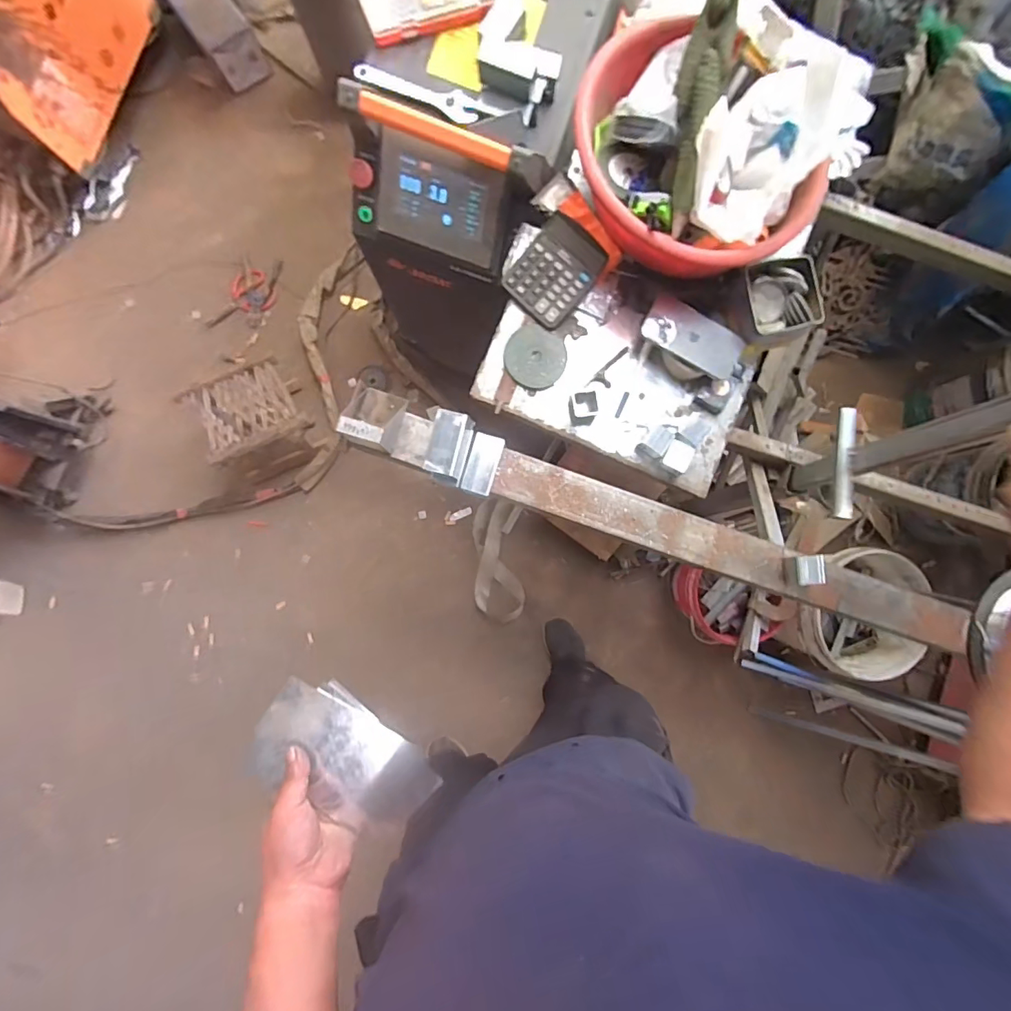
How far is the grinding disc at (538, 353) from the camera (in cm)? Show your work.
Endpoints: (553, 331), (522, 389)
True size ≈ 10.6 cm
Size in pixels = √((553 - 522)² + (389 - 331)²) = 66 px
Focal length ≈ 490 px
Distance from the camera = focal length · true size / size in pixels = 490 · 10.6 / 66 = 78.7 cm
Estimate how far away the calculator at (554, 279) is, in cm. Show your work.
Endpoints: (587, 233), (522, 311)
True size ≈ 16.1 cm
Size in pixels = √((587 - 522)² + (311 - 233)²) = 102 px
Distance from the camera = focal length · true size / size in pixels = 490 · 16.1 / 102 = 77.3 cm
